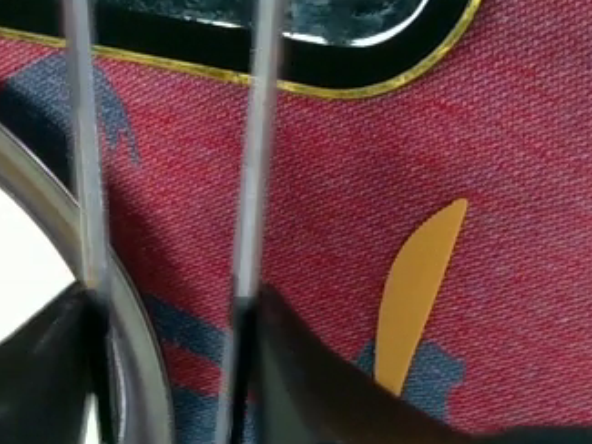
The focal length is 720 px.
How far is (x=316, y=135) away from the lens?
19.6cm

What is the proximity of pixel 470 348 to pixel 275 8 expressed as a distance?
11.0cm

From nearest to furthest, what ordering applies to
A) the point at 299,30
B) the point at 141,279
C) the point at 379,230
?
1. the point at 299,30
2. the point at 379,230
3. the point at 141,279

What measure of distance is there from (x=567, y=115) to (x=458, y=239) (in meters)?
0.042

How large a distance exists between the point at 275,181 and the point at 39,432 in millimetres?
122

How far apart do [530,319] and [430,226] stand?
0.126 feet

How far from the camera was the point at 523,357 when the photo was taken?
210mm

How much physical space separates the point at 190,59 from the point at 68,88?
0.045 m

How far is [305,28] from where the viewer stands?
0.600 feet

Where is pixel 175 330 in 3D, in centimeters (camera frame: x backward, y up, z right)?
(-22.9, -3.5, -3.9)

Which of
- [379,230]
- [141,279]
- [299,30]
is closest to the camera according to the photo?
[299,30]

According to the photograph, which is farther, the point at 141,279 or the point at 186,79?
the point at 141,279

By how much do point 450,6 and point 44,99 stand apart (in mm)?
118

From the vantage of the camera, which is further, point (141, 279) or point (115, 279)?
point (141, 279)

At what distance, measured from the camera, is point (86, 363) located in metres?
0.128

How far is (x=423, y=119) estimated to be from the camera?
18.9 cm

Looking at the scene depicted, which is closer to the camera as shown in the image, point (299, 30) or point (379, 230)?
point (299, 30)

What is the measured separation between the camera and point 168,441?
21.5 cm

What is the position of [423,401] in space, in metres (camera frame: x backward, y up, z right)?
(-0.222, -0.054, 0.038)

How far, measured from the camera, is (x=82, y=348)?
0.124m

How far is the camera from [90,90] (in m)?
0.197

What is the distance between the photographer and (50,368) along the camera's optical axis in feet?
0.316

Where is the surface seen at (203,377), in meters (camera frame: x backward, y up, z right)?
(-0.234, -0.051, -0.031)
